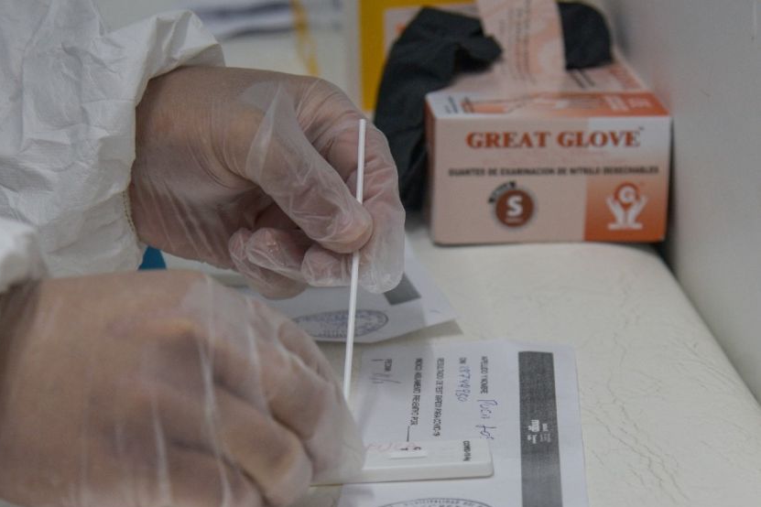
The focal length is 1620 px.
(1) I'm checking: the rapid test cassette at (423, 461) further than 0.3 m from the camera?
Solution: Yes.
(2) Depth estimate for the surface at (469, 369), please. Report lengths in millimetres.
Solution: The surface at (469, 369) sits about 674 mm away.
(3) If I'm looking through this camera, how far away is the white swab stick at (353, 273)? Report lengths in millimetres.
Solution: About 663 mm from the camera.
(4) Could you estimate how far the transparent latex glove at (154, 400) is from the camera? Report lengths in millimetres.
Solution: Looks like 513 mm.
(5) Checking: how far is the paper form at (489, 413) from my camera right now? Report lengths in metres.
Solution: I'd estimate 0.633 m.
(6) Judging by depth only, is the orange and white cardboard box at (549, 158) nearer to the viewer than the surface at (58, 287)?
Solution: No.
